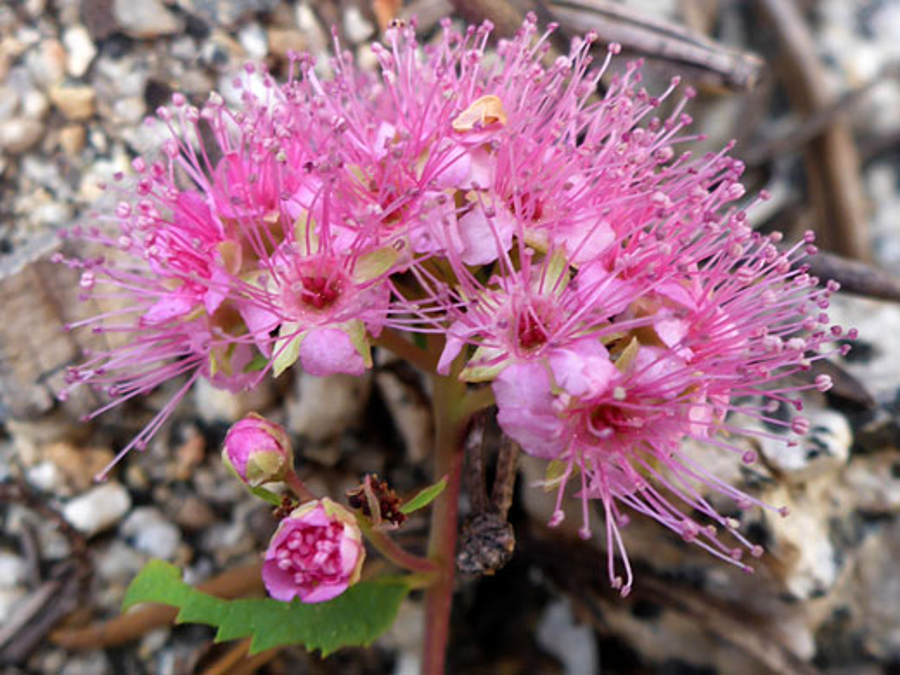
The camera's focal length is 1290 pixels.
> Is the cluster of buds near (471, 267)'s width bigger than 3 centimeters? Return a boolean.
True
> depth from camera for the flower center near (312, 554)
Somewhere near 6.2 centimeters.
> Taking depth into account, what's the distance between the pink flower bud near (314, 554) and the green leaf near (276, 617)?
About 0.7 centimeters, straight-line.
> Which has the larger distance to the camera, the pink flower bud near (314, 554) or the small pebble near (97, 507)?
The small pebble, by depth.
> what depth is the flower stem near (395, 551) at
6.9 centimeters.
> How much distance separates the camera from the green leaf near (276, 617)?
Around 6.8 centimeters.
